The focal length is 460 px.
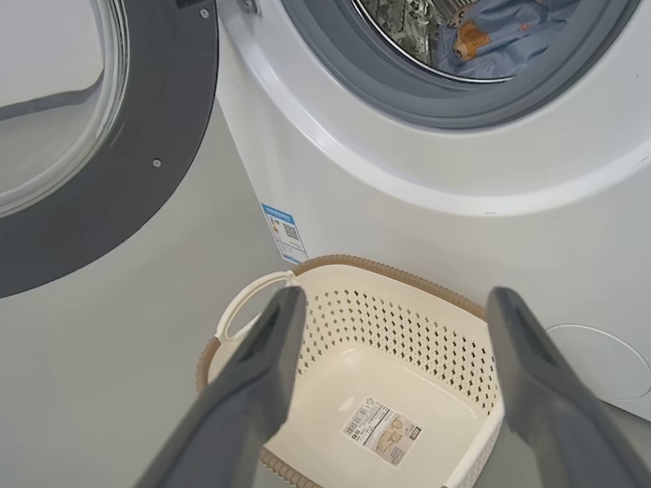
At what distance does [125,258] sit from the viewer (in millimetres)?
858

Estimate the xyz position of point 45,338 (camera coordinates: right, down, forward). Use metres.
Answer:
(-0.421, 0.143, 0.749)

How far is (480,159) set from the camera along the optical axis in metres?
0.377

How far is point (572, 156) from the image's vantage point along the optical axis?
31.4cm

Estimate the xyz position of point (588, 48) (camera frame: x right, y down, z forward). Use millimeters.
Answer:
(163, -122, 263)

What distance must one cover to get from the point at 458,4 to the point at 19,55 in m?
0.459

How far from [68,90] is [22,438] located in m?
0.470

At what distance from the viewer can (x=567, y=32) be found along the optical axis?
26.6cm

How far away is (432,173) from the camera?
16.57 inches

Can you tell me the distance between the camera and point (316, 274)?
53.5cm

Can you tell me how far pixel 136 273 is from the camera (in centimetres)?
81.8

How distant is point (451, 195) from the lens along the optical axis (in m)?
0.416

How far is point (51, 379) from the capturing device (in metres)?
0.685

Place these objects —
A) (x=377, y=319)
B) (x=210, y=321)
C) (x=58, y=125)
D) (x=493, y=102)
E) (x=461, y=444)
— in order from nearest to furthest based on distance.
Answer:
1. (x=493, y=102)
2. (x=58, y=125)
3. (x=461, y=444)
4. (x=377, y=319)
5. (x=210, y=321)

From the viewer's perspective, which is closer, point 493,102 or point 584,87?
point 584,87

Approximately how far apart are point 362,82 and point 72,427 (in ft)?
1.798

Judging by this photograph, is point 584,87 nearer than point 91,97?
Yes

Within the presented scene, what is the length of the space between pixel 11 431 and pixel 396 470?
1.643ft

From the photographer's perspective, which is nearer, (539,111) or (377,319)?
(539,111)

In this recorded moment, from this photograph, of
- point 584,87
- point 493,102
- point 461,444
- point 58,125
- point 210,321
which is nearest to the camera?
point 584,87

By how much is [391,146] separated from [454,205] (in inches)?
3.31

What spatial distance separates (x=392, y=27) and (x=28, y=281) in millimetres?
457

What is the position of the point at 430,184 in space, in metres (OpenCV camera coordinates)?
(0.100, -0.057, 0.429)
